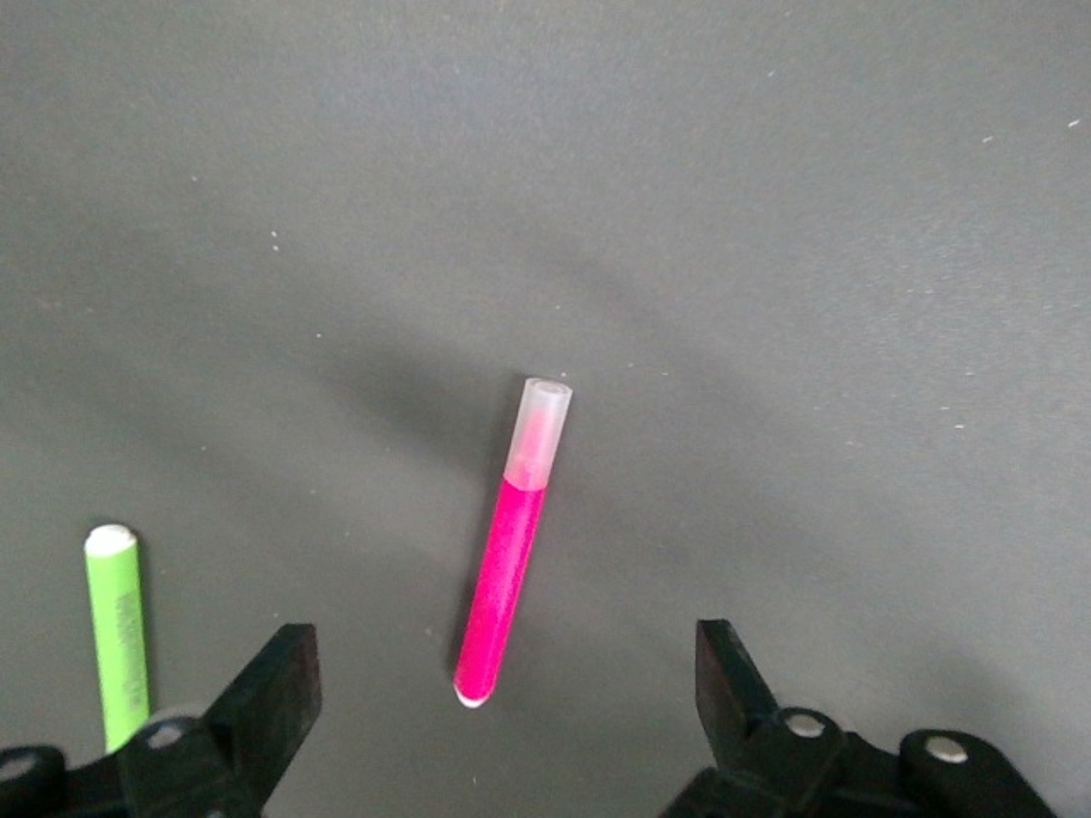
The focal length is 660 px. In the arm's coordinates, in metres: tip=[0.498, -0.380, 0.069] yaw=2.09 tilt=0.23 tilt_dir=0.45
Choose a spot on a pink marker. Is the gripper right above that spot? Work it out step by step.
Pink marker: pixel (508, 546)
Going straight down, the gripper lands at: (522, 541)
Offset right in the image ≈ -0.005 m
Offset up in the image ≈ -0.001 m
Image right, in the arm's axes = (cos(yaw), sin(yaw)) = (cos(2.09), sin(2.09)) = (-0.496, 0.868)
Image up, in the arm's axes = (-sin(yaw), cos(yaw)) = (-0.868, -0.496)
Move = offset right × image right + offset up × image up = -0.005 × (-0.496, 0.868) + (-0.001) × (-0.868, -0.496) = (0.003, -0.004) m
Goal = tip + move = (0.498, -0.380) + (0.003, -0.004) = (0.501, -0.384) m
Length of the move = √(0.003² + (-0.004)²) = 0.005 m
Lined up (within 0.02 m)? 0.005 < 0.02, so yes
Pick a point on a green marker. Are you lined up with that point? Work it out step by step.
Green marker: pixel (118, 633)
Going straight down, the gripper lands at: (522, 541)
Offset right in the image ≈ -0.150 m
Offset up in the image ≈ -0.036 m
Image right, in the arm's axes = (cos(yaw), sin(yaw)) = (cos(2.09), sin(2.09)) = (-0.496, 0.868)
Image up, in the arm's axes = (-sin(yaw), cos(yaw)) = (-0.868, -0.496)
Move = offset right × image right + offset up × image up = -0.150 × (-0.496, 0.868) + (-0.036) × (-0.868, -0.496) = (0.106, -0.112) m
Goal = tip + move = (0.498, -0.380) + (0.106, -0.112) = (0.604, -0.492) m
Length of the move = √(0.106² + (-0.112)²) = 0.154 m
Lined up (within 0.02 m)? 0.154 ≥ 0.02, so no
